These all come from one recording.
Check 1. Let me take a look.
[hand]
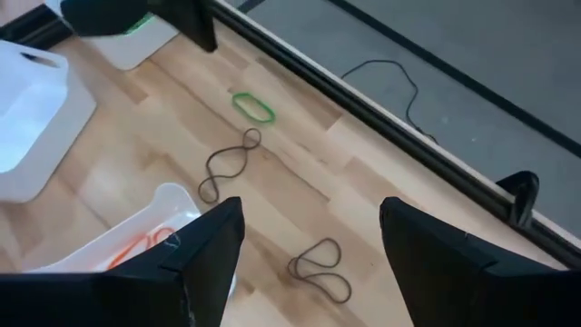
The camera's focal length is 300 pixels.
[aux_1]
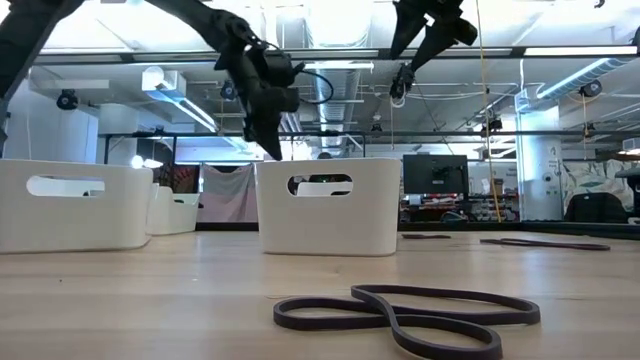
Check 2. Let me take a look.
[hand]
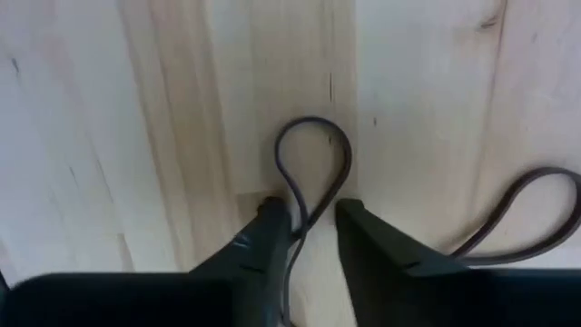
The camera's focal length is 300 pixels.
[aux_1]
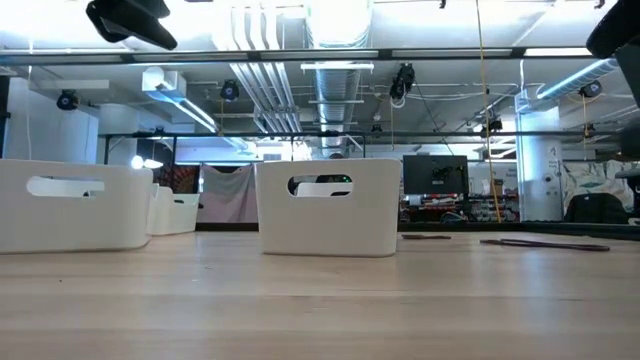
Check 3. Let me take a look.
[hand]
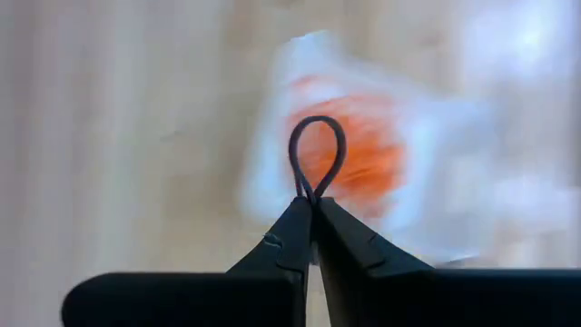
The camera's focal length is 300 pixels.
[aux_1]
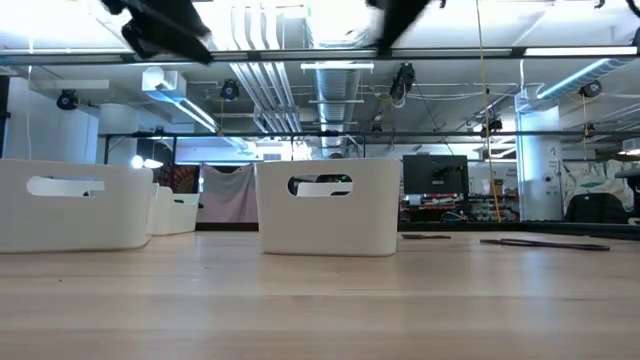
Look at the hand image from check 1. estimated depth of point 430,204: 39cm.
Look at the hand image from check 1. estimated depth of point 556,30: 170cm.
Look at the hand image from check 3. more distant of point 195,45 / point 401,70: Point 401,70.
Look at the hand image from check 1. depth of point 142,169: 41cm.
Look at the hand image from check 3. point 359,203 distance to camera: 30cm.
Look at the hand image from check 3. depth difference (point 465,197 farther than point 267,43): 5cm.
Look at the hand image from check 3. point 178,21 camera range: 27cm.
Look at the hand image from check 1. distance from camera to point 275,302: 35cm.
